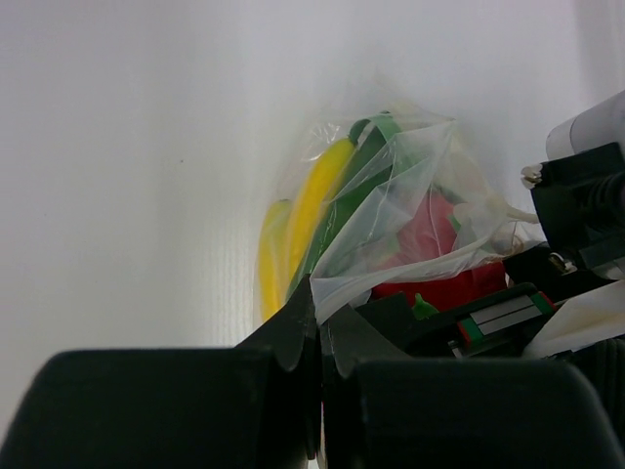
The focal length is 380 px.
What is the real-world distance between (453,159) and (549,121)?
0.235 ft

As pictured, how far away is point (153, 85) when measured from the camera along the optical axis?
1.044 ft

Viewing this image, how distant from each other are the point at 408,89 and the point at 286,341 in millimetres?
252

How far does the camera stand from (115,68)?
32.5 cm

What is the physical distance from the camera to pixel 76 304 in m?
0.334

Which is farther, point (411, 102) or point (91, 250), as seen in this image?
point (91, 250)

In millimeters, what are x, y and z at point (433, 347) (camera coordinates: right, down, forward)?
(41, 40, 136)

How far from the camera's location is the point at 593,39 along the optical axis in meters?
0.264

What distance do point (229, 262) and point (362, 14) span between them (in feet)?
0.719

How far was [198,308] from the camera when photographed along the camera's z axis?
315 mm

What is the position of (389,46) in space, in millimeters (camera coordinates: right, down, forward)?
(54, -143, 286)

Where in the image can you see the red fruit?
(439, 282)

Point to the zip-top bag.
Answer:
[409, 195]

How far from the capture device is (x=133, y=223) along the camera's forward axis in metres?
0.323

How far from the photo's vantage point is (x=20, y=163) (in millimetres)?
342

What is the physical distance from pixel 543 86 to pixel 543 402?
0.993ft

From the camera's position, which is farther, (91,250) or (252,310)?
(91,250)

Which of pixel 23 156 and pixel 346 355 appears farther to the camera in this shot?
pixel 23 156

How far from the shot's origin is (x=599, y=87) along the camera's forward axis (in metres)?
0.264
